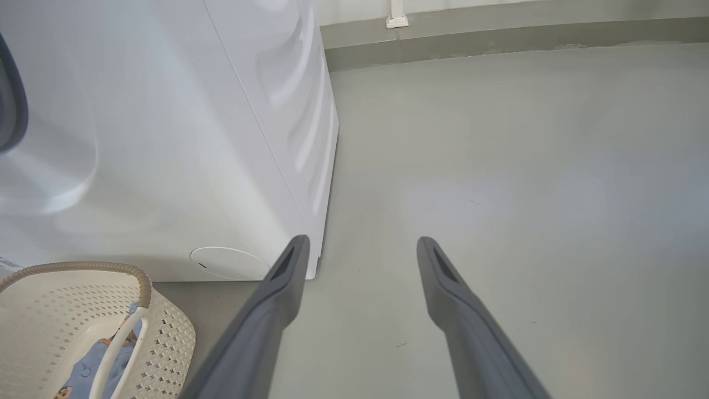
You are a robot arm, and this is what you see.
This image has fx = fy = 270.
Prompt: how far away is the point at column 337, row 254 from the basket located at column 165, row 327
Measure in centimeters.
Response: 24.5 cm

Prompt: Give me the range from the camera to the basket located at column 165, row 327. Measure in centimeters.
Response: 32.5 cm

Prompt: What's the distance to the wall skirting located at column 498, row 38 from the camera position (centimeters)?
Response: 76.0 cm

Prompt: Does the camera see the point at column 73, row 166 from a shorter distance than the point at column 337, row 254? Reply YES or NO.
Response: YES

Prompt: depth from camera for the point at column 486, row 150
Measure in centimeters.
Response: 53.9 cm

